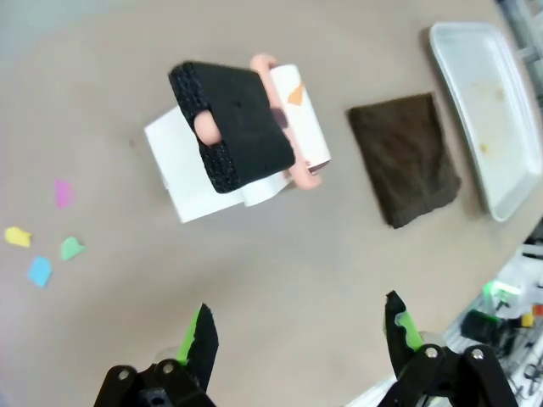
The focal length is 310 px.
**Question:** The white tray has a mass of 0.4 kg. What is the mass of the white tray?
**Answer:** The white tray has a mass of 0.4 kg.

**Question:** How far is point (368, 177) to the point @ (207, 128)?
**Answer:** Roughly 25.8 cm

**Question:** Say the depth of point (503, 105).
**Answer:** Roughly 49.0 cm

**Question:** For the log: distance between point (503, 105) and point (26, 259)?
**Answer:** Roughly 82.9 cm

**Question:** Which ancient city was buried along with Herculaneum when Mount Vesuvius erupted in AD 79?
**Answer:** Pompeii was buried along with Herculaneum in that eruption.

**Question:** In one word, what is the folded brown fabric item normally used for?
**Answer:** Wiping

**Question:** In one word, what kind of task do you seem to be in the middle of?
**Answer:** Tidying

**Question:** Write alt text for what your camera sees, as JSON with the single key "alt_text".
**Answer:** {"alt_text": "A robot gripper above a beige surface with a black block-like object on white and pink items, a folded brown cloth, a white tray and small colourful scraps."}

